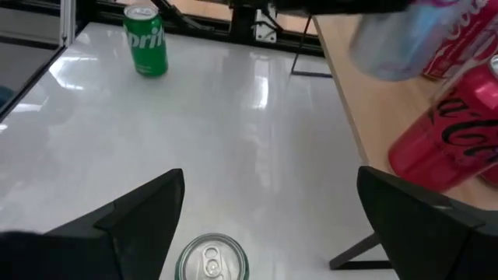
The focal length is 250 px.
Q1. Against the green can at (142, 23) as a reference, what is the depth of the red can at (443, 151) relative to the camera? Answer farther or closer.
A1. closer

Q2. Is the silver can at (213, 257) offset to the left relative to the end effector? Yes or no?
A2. yes

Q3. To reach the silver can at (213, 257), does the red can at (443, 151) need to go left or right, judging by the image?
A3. left

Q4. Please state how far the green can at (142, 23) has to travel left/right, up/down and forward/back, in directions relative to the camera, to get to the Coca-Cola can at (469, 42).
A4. 46.7 cm right, then 7.1 cm down, then 10.1 cm back

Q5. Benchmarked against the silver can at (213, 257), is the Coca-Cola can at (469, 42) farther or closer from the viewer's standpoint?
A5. farther

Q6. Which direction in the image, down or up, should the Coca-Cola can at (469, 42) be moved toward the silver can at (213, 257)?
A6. down

